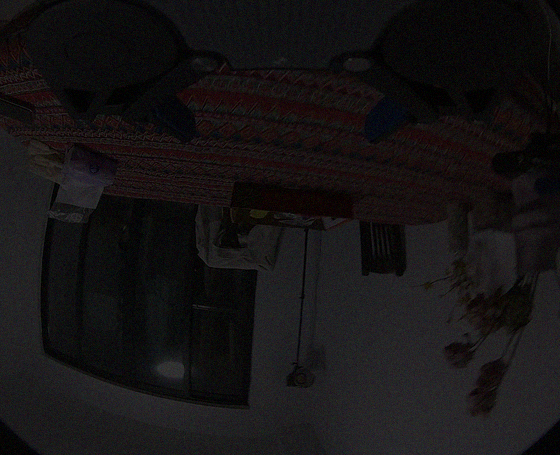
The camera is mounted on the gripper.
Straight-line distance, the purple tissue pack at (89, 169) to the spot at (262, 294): 186 cm.
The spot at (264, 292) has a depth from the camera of 211 cm.
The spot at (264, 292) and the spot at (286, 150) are 185 cm apart.
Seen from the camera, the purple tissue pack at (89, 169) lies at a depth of 49 cm.
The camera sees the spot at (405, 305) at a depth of 105 cm.
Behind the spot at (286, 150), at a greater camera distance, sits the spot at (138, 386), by 129 cm.
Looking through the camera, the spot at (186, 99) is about 33 cm away.
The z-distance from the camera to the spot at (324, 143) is 44 cm.
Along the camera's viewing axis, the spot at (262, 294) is 210 cm out.
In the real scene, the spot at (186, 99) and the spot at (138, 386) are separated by 271 cm, point to point.
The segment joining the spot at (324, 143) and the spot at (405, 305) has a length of 100 cm.
